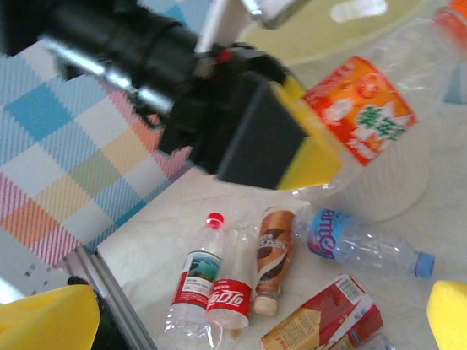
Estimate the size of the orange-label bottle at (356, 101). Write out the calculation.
Actual span ≈ 5.3 cm
Opposite edges: (332, 74), (391, 142)
Apparent span = sqrt((391 - 332)^2 + (142 - 74)^2) = 90 px
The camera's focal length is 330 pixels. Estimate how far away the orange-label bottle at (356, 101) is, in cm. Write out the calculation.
Distance from the camera = focal length * actual span / apparent span = 330 * 5.3 / 90 = 19.4 cm
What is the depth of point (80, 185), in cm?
75.8
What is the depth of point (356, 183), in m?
0.455
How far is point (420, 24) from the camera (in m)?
0.183
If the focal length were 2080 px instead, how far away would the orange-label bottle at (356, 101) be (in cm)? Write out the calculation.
Distance from the camera = focal length * actual span / apparent span = 2080 * 5.3 / 90 = 122.5 cm
